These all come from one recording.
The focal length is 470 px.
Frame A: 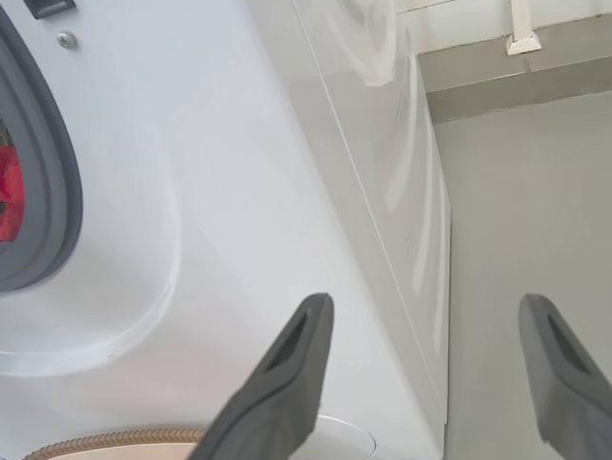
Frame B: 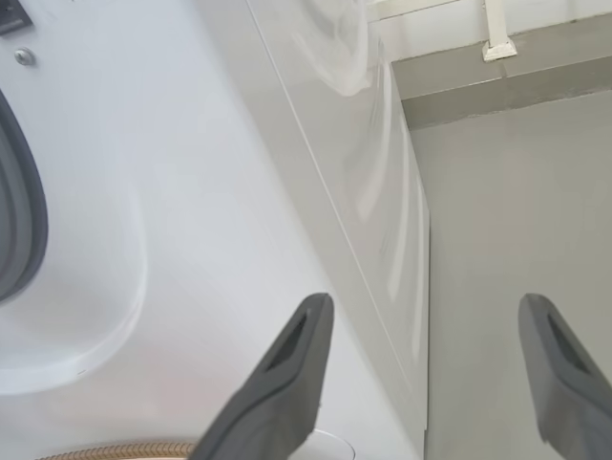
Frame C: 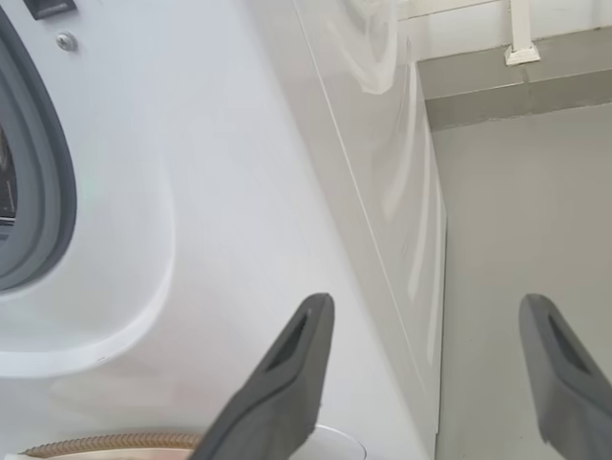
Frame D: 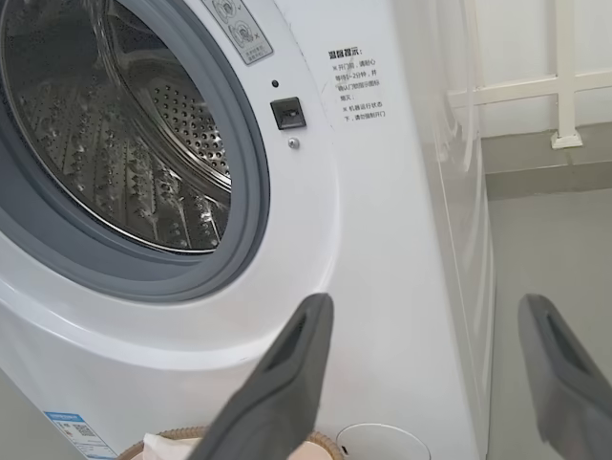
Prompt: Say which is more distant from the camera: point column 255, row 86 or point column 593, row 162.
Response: Farther: point column 593, row 162

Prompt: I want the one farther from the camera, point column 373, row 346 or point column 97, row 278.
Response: Point column 97, row 278.

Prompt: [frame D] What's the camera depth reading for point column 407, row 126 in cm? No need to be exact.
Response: It's 32 cm away.

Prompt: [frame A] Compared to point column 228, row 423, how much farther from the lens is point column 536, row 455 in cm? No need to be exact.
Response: Point column 536, row 455 sits 34 cm further back.

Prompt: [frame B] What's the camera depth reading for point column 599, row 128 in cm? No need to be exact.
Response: About 82 cm.

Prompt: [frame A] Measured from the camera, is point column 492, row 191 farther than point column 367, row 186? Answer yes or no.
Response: yes

